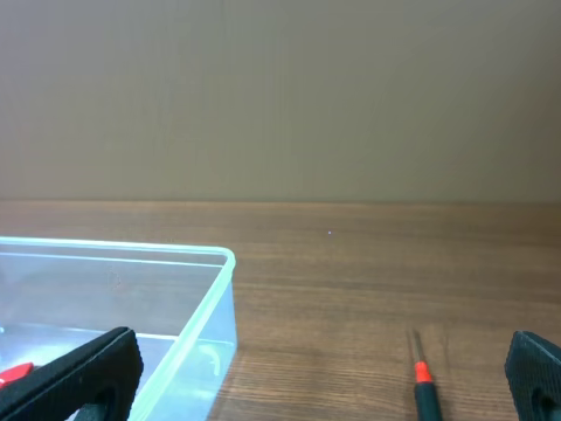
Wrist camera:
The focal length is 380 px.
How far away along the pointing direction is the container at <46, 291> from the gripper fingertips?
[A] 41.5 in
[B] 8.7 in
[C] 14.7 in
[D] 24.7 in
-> [B]
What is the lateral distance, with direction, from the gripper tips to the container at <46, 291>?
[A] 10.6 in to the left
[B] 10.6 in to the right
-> [A]
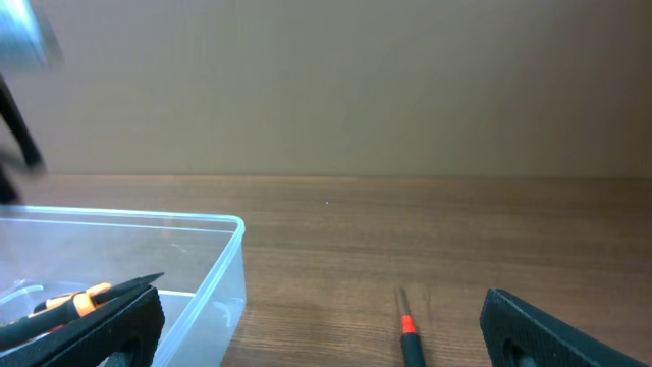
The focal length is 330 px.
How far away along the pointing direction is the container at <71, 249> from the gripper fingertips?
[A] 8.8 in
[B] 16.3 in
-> [A]
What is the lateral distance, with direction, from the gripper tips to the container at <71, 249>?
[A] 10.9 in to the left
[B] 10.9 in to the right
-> [A]
